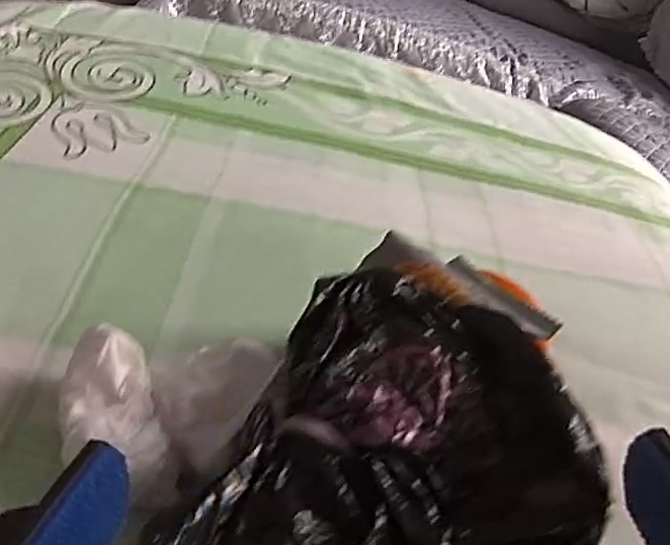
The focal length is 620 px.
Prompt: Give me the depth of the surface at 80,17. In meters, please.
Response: The surface at 80,17 sits 0.489 m from the camera.

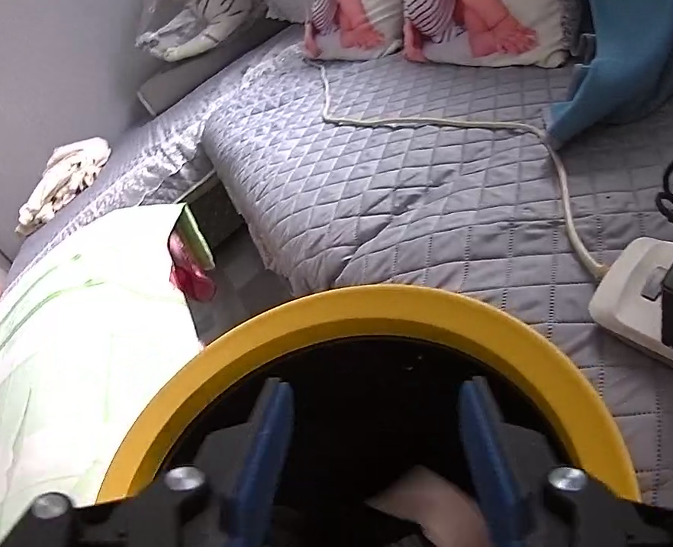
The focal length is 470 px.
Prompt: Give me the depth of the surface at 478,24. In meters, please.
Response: The surface at 478,24 sits 0.634 m from the camera.

